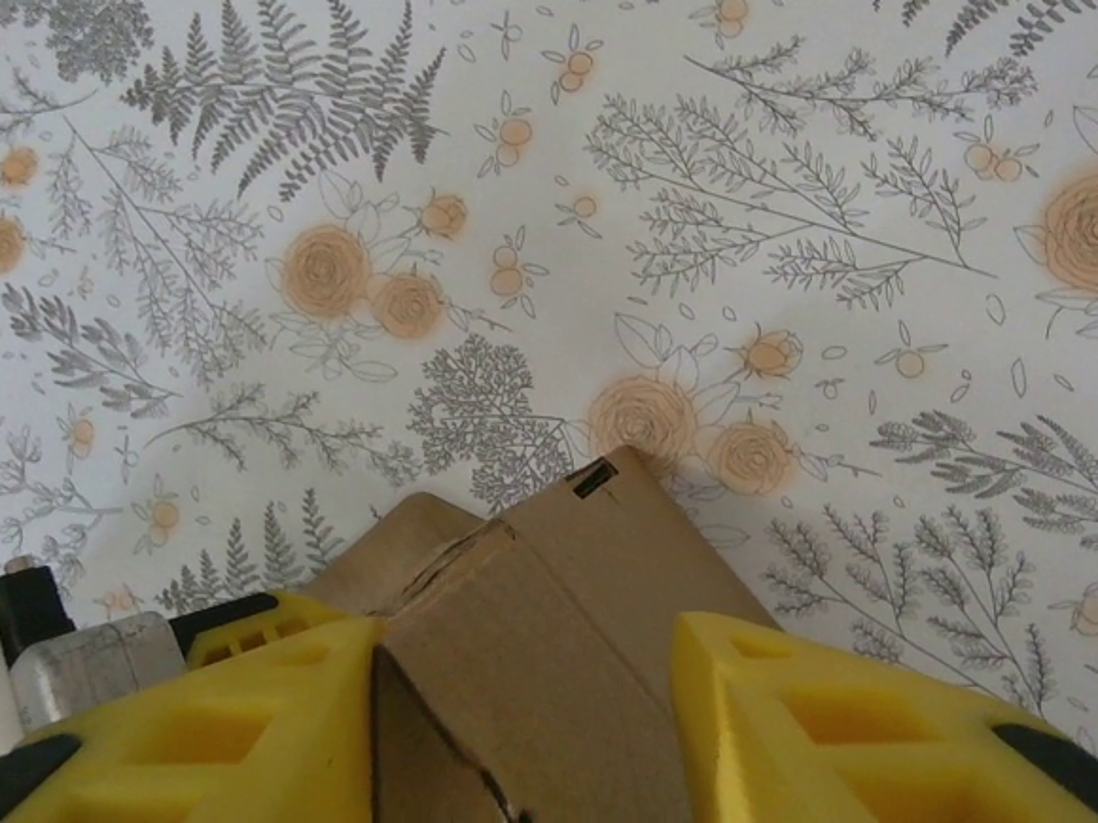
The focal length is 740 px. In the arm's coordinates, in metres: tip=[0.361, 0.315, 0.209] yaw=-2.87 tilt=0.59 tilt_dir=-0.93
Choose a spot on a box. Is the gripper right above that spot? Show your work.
Box: pixel (468, 670)
Going straight down, the gripper lands at: (644, 513)
Error right in the image ≈ -0.011 m
Error up in the image ≈ -0.006 m
Image right, in the arm's axes = (cos(yaw), sin(yaw)) = (cos(-2.87), sin(-2.87)) = (-0.963, -0.268)
Image up, in the arm's axes = (-sin(yaw), cos(yaw)) = (0.268, -0.963)
Move = error right * image right + error up * image up = -0.011 * (-0.963, -0.268) + (-0.006) * (0.268, -0.963) = (0.009, 0.009) m
Target = tip + move = (0.361, 0.315) + (0.009, 0.009) = (0.370, 0.324) m
Length of the move = sqrt(0.009^2 + 0.009^2) = 0.013 m
Lined up (within 0.02 m)? 0.013 < 0.02, so yes
